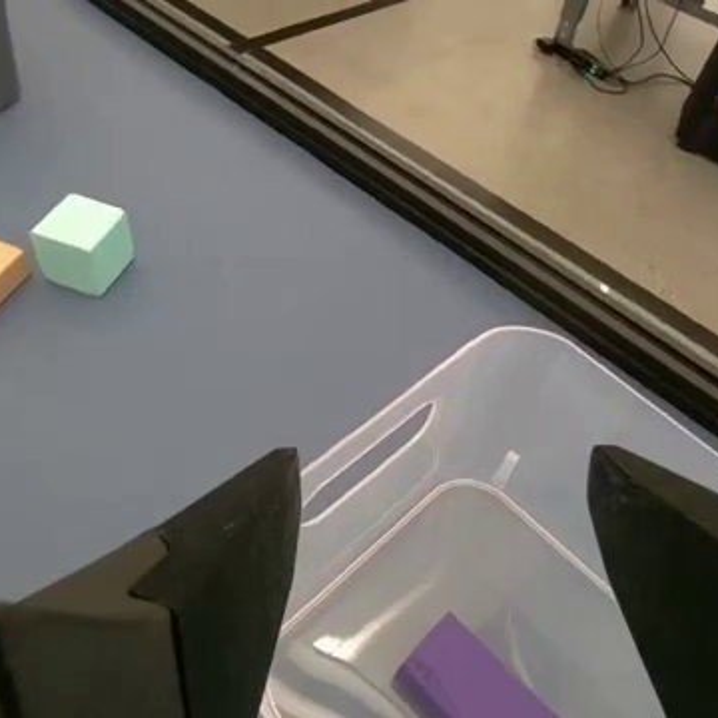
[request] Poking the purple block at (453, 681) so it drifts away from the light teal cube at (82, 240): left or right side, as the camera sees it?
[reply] left
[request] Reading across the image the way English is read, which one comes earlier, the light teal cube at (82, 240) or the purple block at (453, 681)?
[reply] the light teal cube
